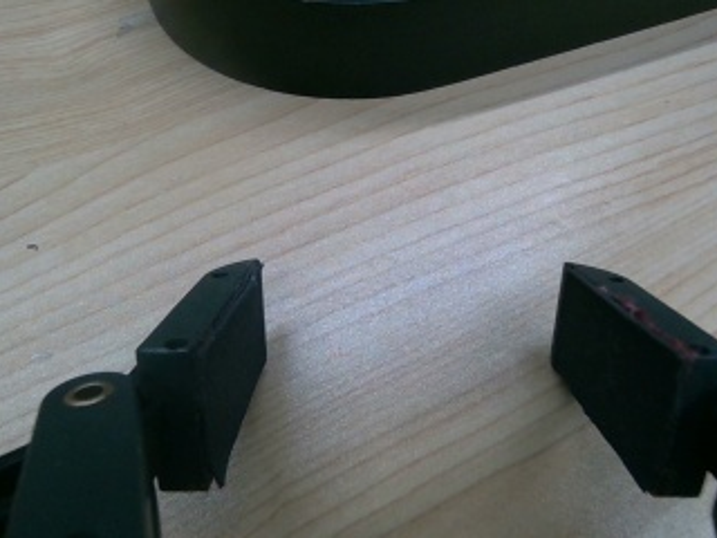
[request] Which object lies further away from the lens, the spot at pixel (518, 249) or the spot at pixel (563, 364)? Answer in JSON.
[reply] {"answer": "spot at pixel (518, 249)"}
[request] How far does the camera sit from the spot at pixel (630, 249) in cm? Answer in JSON.
[reply] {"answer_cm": 12.5}
[request] What's the z-distance of the spot at pixel (518, 467) from the camera in cm? Answer in JSON.
[reply] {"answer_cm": 10.0}
[request] Give me the range from the camera to the spot at pixel (711, 285). Measure in cm. Answer in JSON.
[reply] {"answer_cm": 12.0}
